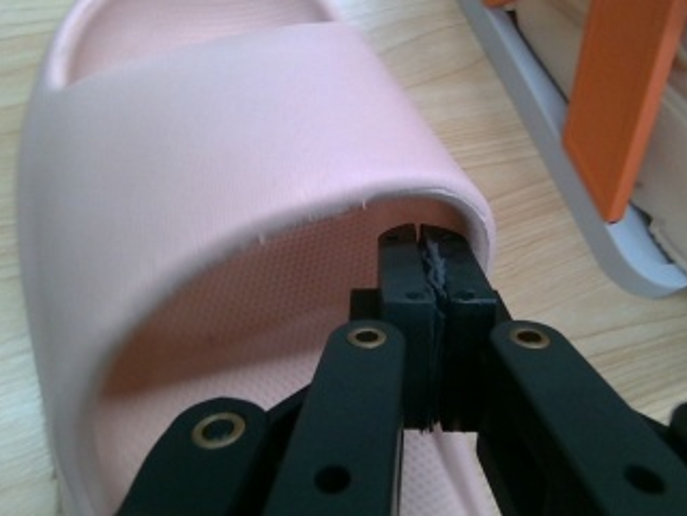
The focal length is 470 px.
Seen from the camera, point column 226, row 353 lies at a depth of 0.131 meters.
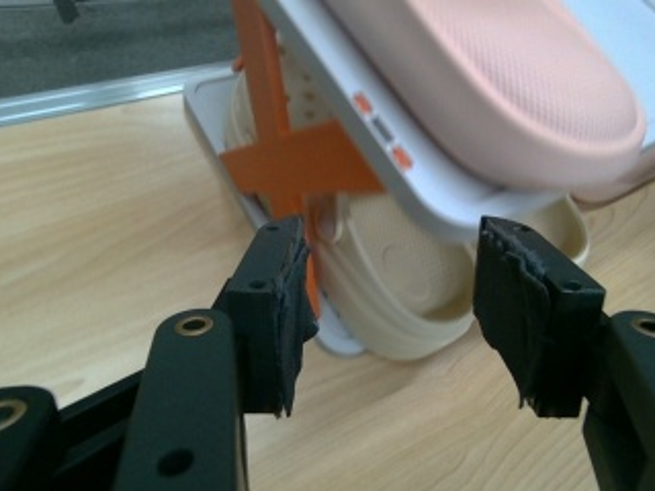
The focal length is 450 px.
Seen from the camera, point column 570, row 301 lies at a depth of 0.072 meters.
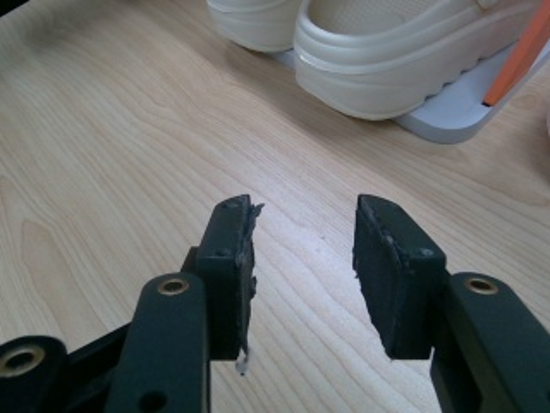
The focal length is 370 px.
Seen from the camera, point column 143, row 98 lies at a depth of 0.304 meters.
